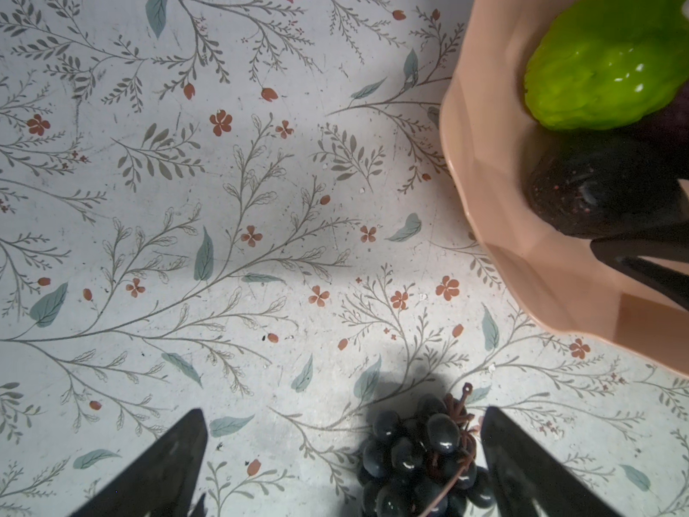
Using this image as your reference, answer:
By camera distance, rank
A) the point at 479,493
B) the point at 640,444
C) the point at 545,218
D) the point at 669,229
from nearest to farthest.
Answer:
the point at 669,229, the point at 479,493, the point at 545,218, the point at 640,444

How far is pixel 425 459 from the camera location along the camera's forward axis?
163mm

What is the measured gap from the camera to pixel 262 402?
0.667ft

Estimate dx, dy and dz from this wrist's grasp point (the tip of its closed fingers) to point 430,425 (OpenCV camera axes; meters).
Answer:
(0.049, 0.036, 0.068)

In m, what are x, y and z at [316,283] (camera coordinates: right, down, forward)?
(-0.020, 0.017, 0.207)

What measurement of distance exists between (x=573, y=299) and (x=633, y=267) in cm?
3.1

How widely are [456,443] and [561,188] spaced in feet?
0.482

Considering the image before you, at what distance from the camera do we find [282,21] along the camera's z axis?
8.34 inches

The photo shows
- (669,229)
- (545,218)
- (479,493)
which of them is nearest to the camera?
(669,229)

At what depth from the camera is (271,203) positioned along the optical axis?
208mm

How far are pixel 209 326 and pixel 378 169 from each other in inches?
6.27

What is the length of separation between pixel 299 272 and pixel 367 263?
49mm

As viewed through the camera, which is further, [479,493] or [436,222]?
[436,222]

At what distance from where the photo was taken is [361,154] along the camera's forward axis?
211mm

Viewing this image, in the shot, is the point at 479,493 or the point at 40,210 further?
the point at 40,210

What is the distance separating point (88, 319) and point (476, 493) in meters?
0.266

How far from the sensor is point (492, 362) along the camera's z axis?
0.210m

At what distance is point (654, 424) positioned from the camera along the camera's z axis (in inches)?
8.36

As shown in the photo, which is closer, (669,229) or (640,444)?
(669,229)

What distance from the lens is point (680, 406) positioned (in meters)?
0.213

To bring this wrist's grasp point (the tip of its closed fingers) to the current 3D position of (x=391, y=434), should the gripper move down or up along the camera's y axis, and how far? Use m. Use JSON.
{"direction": "down", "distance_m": 0.048}

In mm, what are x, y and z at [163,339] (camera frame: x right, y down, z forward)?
(-127, 53, 202)

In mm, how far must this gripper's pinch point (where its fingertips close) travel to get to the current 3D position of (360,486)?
149

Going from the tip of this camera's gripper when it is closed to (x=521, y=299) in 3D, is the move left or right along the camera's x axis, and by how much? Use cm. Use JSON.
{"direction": "right", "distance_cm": 8.8}

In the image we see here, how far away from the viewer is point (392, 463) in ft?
0.545

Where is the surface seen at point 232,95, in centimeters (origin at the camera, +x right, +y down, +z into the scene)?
(-8.1, -10.9, 20.9)

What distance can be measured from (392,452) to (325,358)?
0.068 metres
